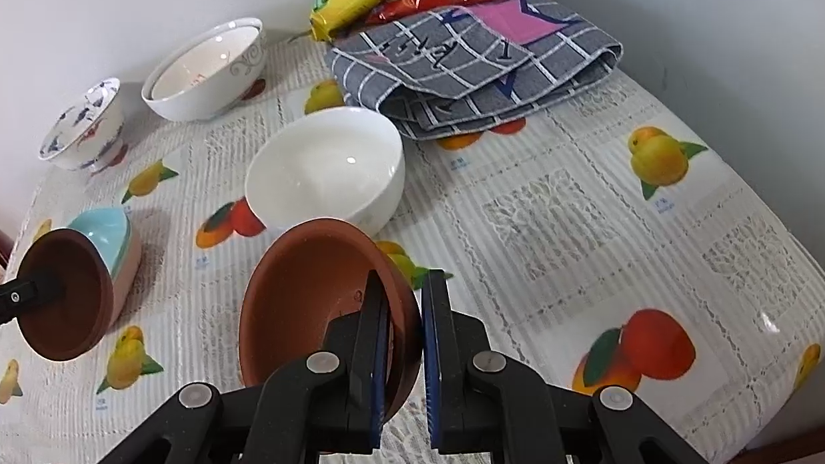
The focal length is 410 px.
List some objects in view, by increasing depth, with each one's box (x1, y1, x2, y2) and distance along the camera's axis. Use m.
white bowl: [245, 107, 405, 235], 0.333 m
light blue bowl: [68, 207, 131, 275], 0.363 m
white bowl: [38, 77, 124, 171], 0.435 m
white bowl: [142, 18, 264, 122], 0.564 m

